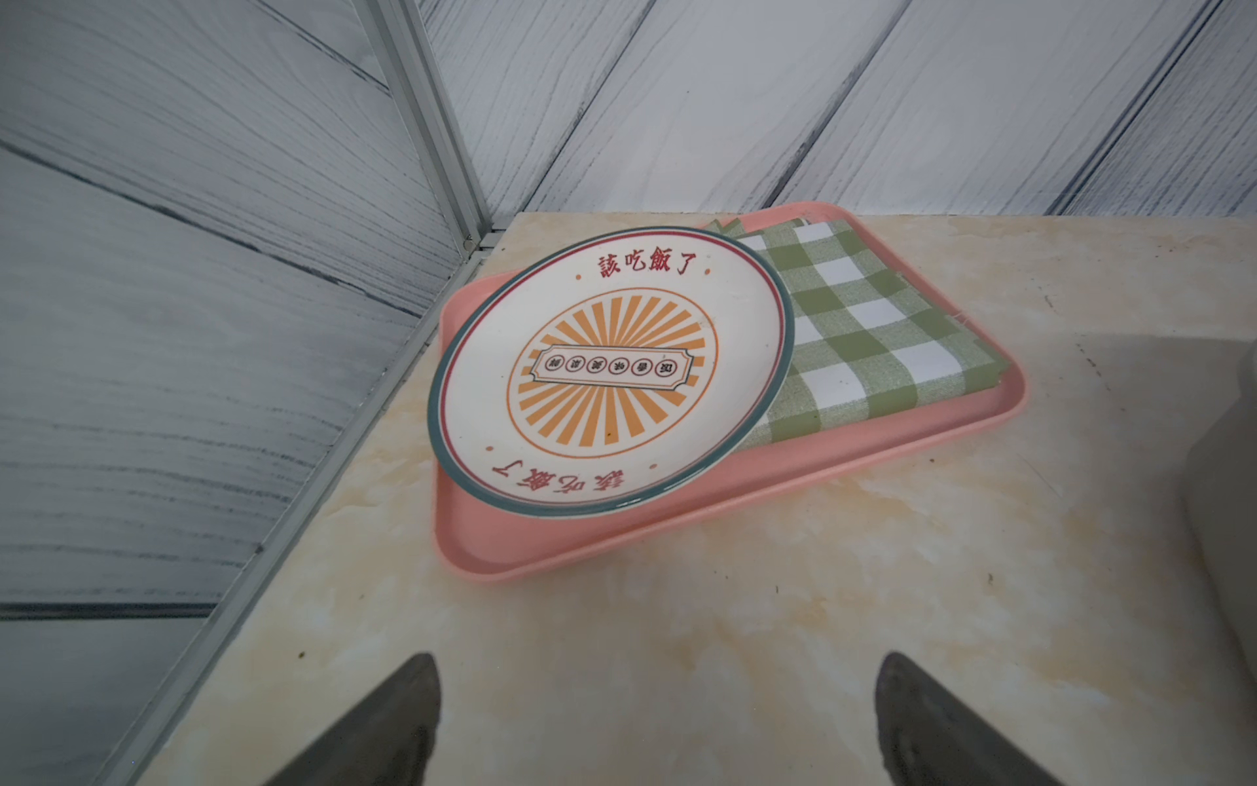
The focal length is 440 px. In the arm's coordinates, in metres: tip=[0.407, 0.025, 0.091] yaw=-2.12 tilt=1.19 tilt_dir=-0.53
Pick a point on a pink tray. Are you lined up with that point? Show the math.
Pink tray: at (495, 544)
Where the gripper would land if it went straight down: (657, 726)
Offset right in the image ~ -0.072 m
Offset up in the image ~ 0.065 m
Image right, in the arm's axes = (cos(yaw), sin(yaw)) = (cos(-2.12), sin(-2.12)) = (-0.522, -0.853)
Image up, in the arm's axes = (-sin(yaw), cos(yaw)) = (0.853, -0.522)
Move = offset right * image right + offset up * image up = -0.072 * (-0.522, -0.853) + 0.065 * (0.853, -0.522) = (0.093, 0.027) m
Target = tip + move = (0.407, 0.025) + (0.093, 0.027) = (0.500, 0.052) m
Distance to move = sqrt(0.093**2 + 0.027**2) = 0.097 m
Lined up (within 0.02 m)? 0.097 >= 0.02, so no
